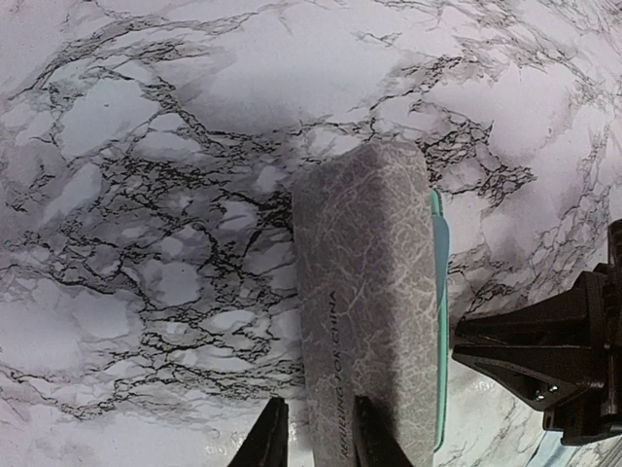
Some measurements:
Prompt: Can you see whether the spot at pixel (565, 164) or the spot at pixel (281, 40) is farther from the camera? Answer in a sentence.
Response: The spot at pixel (565, 164) is further away.

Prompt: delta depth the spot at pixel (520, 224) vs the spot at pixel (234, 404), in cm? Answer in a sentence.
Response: It's 5.4 centimetres deeper.

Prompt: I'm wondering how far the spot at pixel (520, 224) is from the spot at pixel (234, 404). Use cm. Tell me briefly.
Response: About 21.9 centimetres, straight-line.

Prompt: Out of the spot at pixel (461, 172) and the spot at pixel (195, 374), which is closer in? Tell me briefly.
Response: the spot at pixel (195, 374)

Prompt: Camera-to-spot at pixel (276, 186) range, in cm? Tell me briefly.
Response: Depth: 16.3 centimetres.

